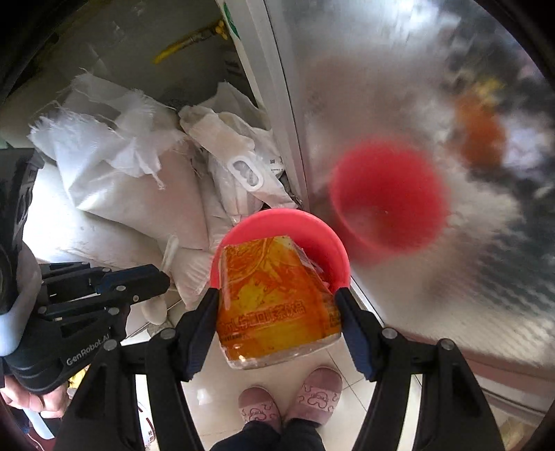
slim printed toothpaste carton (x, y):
no slim printed toothpaste carton visible
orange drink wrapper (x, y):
(278, 302)
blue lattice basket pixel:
no blue lattice basket in this image
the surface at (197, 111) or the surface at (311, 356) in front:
surface at (197, 111)
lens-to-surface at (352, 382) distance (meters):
0.451
